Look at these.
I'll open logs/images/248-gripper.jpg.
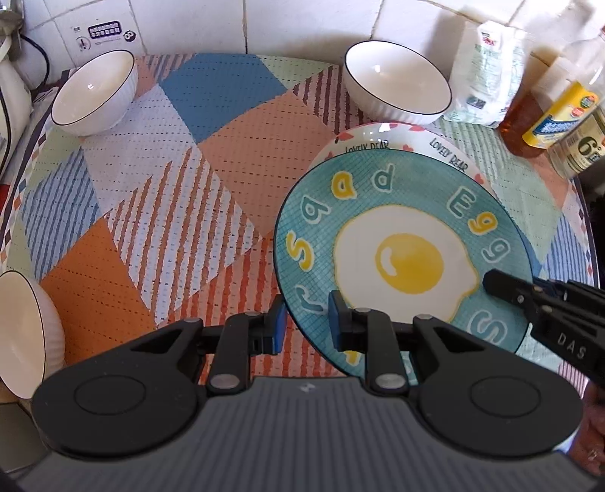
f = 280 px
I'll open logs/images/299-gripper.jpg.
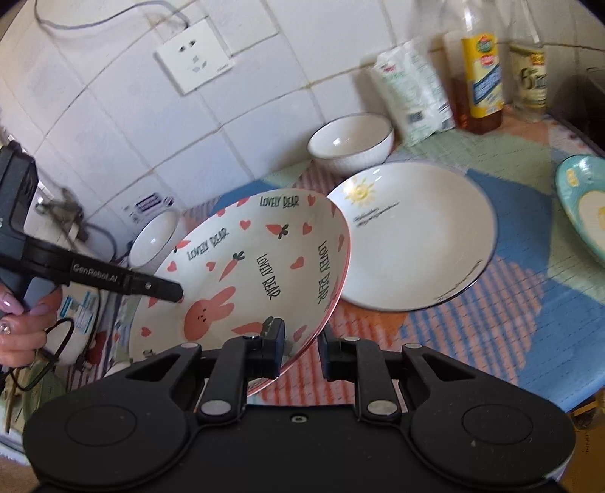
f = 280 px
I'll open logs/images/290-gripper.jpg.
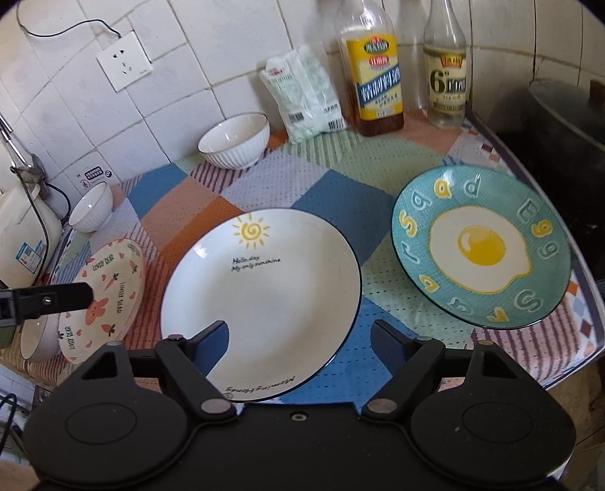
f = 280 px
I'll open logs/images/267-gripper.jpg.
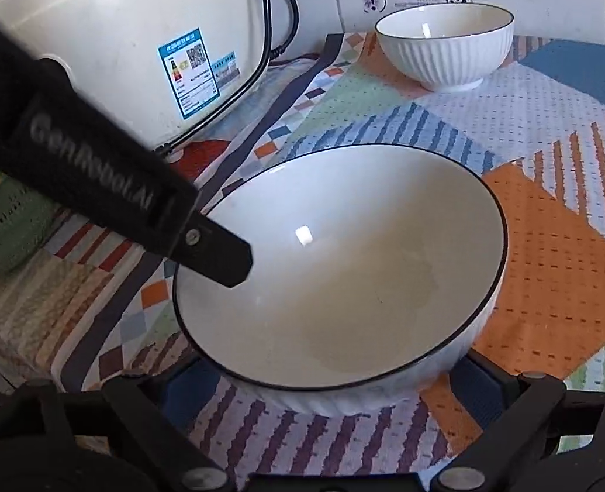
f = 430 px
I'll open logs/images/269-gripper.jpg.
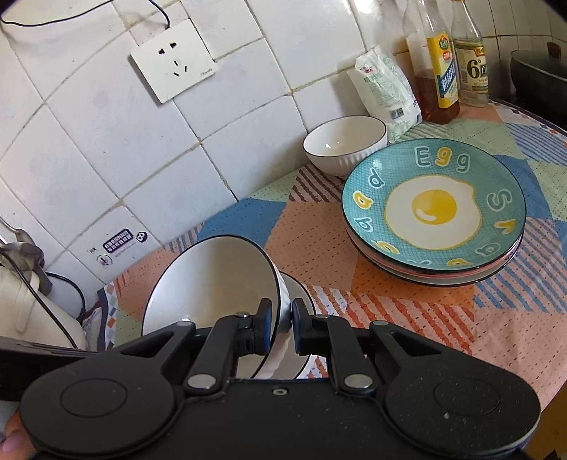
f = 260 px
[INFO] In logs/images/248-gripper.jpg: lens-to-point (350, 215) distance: 21cm
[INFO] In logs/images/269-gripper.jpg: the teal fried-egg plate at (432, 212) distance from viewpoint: 25cm
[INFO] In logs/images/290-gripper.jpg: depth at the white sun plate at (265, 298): 28cm
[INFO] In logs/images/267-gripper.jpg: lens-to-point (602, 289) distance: 16cm
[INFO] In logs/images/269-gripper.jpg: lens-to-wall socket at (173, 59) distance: 27cm
